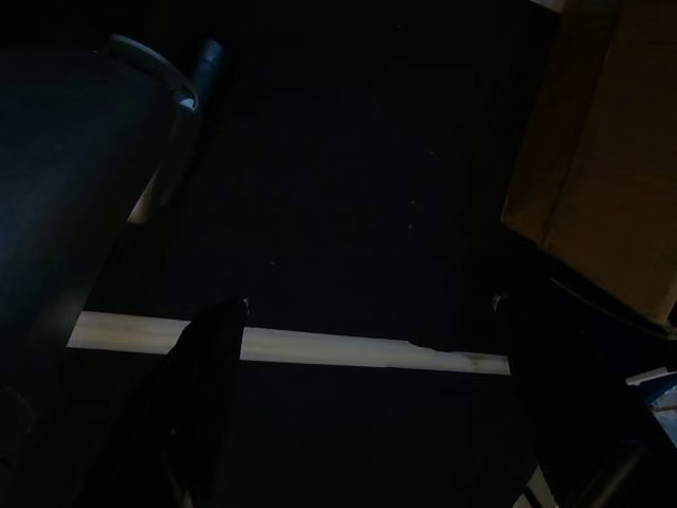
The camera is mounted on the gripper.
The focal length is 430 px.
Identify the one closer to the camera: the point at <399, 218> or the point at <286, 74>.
point at <286, 74>

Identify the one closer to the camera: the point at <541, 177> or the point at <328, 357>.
point at <541, 177>

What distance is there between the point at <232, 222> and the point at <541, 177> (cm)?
39.9

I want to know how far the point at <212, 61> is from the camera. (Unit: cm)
49.4

